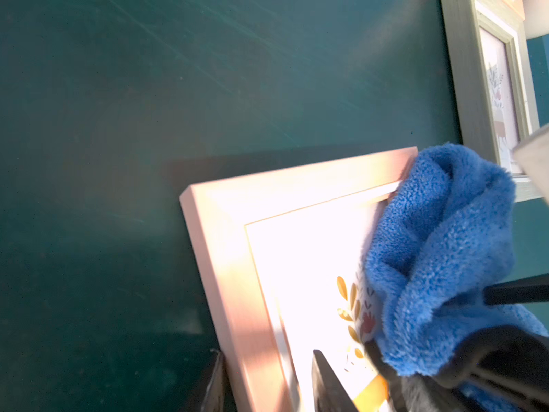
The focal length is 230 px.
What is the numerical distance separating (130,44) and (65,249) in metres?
0.08

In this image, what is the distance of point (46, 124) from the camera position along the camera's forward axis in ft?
0.25

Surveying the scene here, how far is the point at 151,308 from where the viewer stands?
8.5 cm

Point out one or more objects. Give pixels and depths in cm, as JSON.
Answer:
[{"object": "bunched blue cloth", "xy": [440, 249], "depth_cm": 10.9}]

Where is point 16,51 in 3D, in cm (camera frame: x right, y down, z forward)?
(-8.5, -4.8, 7.6)

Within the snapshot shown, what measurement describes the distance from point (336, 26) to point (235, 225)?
14.6 cm

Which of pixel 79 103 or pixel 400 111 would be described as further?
pixel 400 111

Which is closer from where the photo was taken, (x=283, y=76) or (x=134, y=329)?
(x=134, y=329)

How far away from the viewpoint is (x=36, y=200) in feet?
0.24

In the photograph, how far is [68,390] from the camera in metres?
0.07

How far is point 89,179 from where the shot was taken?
0.265 ft

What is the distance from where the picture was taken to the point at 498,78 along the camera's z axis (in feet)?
0.86

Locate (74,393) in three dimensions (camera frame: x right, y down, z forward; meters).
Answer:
(-0.066, 0.058, 0.072)

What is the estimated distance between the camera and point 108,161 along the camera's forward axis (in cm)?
8.4

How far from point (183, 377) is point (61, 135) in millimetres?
95

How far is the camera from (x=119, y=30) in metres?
0.09

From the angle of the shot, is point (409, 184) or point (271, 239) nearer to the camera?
point (271, 239)

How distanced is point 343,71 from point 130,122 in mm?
130
